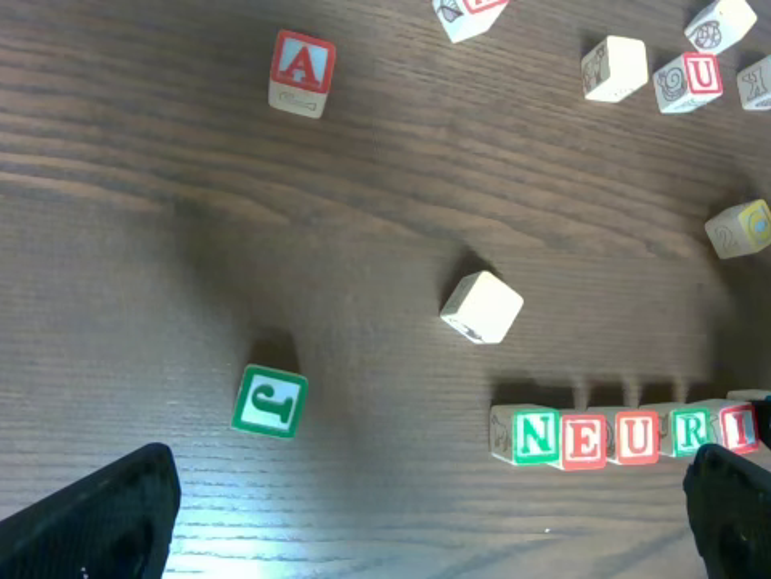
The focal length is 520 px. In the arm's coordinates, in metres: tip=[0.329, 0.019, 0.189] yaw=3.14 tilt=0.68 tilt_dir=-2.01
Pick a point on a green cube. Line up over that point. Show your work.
Green cube: pixel (272, 393)
Going straight down, the gripper lands at: (305, 403)
Error right in the image ~ -0.019 m
Error up in the image ~ 0.007 m
Image right, in the arm's axes = (cos(yaw), sin(yaw)) = (cos(3.14), sin(3.14)) = (-1.000, 0.002)
Image up, in the arm's axes = (-sin(yaw), cos(yaw)) = (-0.002, -1.000)
Move = error right * image right + error up * image up = -0.019 * (-1.000, 0.002) + 0.007 * (-0.002, -1.000) = (0.019, -0.007) m
Target = tip + move = (0.329, 0.019) + (0.019, -0.007) = (0.348, 0.012) m
Length of the move = sqrt(0.019**2 + (-0.007)**2) = 0.02025 m
Lined up before moving (within 0.02 m)? 0.02025 >= 0.02, so no
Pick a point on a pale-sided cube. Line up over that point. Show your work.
Pale-sided cube: pixel (614, 65)
Going straight down, the gripper lands at: (305, 403)
Error right in the image ~ 0.182 m
Error up in the image ~ 0.212 m
Image right, in the arm's axes = (cos(yaw), sin(yaw)) = (cos(3.14), sin(3.14)) = (-1.000, 0.002)
Image up, in the arm's axes = (-sin(yaw), cos(yaw)) = (-0.002, -1.000)
Move = error right * image right + error up * image up = 0.182 * (-1.000, 0.002) + 0.212 * (-0.002, -1.000) = (-0.182, -0.212) m
Target = tip + move = (0.329, 0.019) + (-0.182, -0.212) = (0.147, -0.193) m
Length of the move = sqrt((-0.182)**2 + (-0.212)**2) = 0.279 m
Lined up before moving (within 0.02 m)? 0.279 >= 0.02, so no
